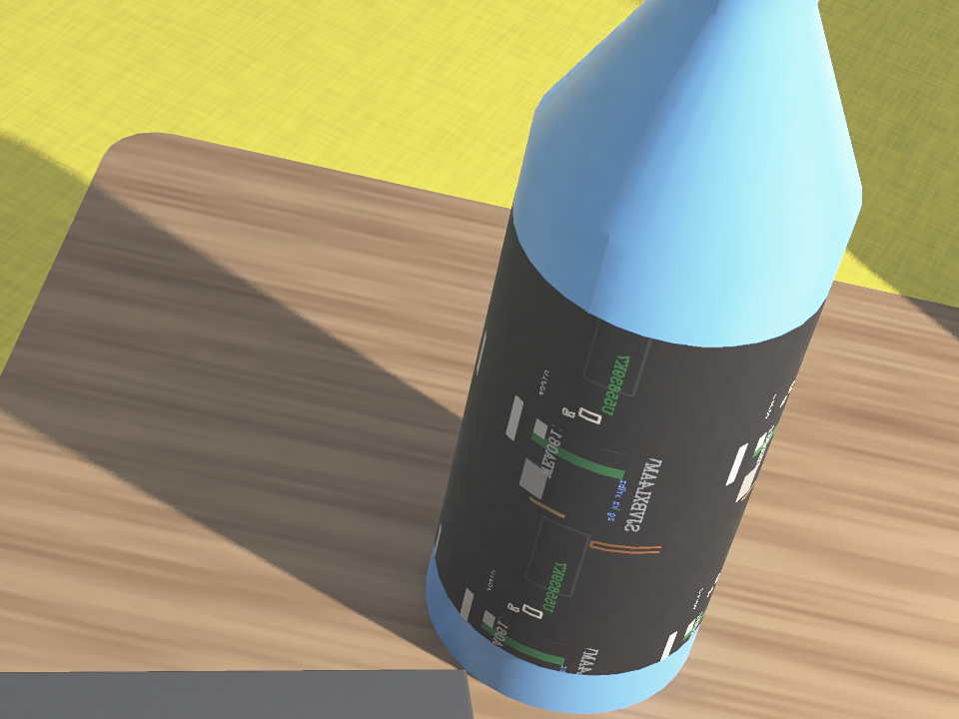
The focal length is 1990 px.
distance from camera to the point at (728, 567)? 513 mm
Q: distance between the point at (278, 318) and the point at (553, 273)? 175 mm
Is the point at (278, 318) nearer the camera than the point at (553, 273) is? no
Can you measure the point at (560, 209) to the point at (561, 127)? 16 mm
So how far away from us is the point at (560, 209) in this picture? 384 mm
Need depth of the point at (534, 475) from the camera. 424 mm
